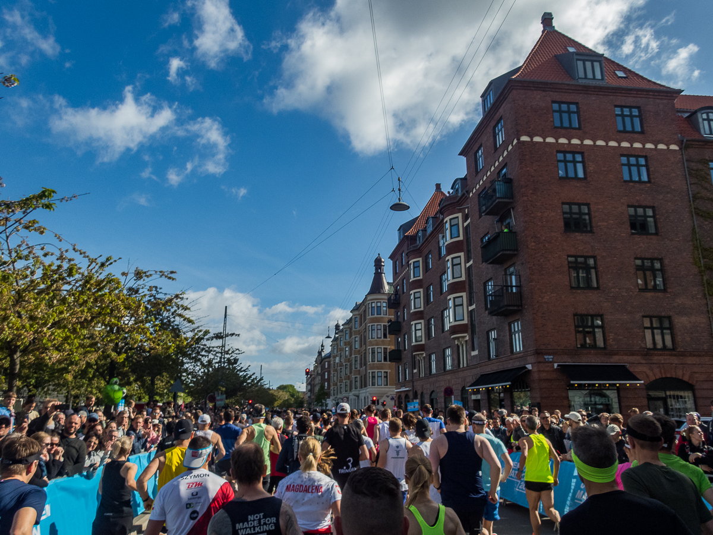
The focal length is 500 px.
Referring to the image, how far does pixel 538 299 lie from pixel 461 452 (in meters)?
18.9

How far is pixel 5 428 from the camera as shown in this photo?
6918 millimetres

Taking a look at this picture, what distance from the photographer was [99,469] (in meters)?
8.70

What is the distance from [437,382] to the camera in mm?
36688

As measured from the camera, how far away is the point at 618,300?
2355 cm

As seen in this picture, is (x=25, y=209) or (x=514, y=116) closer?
(x=25, y=209)

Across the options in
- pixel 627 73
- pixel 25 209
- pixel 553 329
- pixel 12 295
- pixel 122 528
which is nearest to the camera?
pixel 122 528

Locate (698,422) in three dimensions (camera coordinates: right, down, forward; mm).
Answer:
(7238, 3289, 10508)

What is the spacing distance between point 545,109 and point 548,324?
11.3 m

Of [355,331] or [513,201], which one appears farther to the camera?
[355,331]

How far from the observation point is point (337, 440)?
736 centimetres

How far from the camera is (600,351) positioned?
22.6 metres

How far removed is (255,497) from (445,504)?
9.69ft

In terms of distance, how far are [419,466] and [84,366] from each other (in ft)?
87.2

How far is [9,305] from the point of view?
525 inches

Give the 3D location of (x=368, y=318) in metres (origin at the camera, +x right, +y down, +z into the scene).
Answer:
(1.50, 6.58, 64.25)

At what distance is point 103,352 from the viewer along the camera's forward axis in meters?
20.5

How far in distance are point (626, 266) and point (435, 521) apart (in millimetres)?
24374

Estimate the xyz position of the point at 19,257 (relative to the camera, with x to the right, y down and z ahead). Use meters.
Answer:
(-9.21, -0.27, 13.59)

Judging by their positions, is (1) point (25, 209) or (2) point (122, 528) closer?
(2) point (122, 528)

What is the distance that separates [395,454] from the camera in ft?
25.1

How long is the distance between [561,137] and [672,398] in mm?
13497

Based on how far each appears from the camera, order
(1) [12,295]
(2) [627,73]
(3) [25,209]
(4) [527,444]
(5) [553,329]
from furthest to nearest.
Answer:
(2) [627,73] → (5) [553,329] → (1) [12,295] → (3) [25,209] → (4) [527,444]
